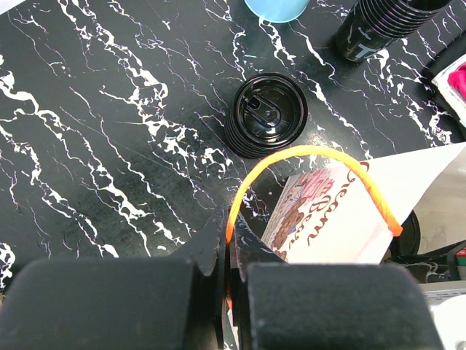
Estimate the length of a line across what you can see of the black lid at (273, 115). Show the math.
Physical span ≈ 9.2 cm
Edge pixels: (228, 115), (306, 115)
Apparent span = 306 - 228 = 78 px
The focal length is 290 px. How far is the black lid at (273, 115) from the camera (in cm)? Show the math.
Depth = focal length * physical span / apparent span = 290 * 9.2 / 78 = 34.2 cm
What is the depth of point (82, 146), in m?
0.375
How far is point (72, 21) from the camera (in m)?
0.387
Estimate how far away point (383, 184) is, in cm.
19.1
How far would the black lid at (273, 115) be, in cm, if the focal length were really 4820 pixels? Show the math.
Depth = focal length * physical span / apparent span = 4820 * 9.2 / 78 = 568.5 cm
